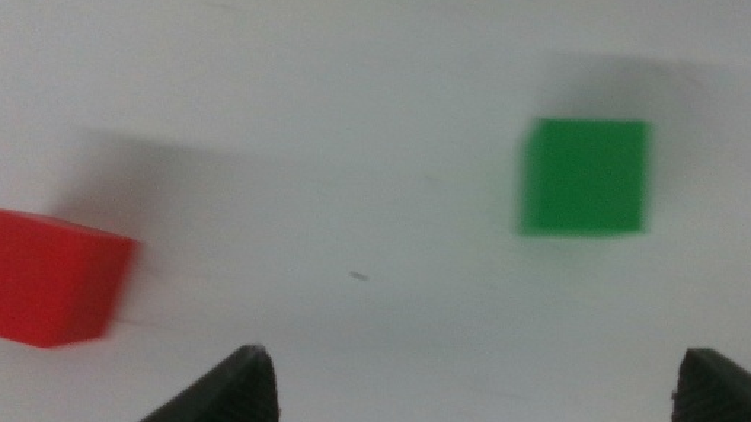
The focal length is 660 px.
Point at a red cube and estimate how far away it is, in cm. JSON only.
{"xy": [47, 277], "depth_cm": 26.9}
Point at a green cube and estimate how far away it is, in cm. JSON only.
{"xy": [585, 175], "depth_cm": 29.4}
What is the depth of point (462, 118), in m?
0.339
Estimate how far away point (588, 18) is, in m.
0.345
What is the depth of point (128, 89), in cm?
33.4
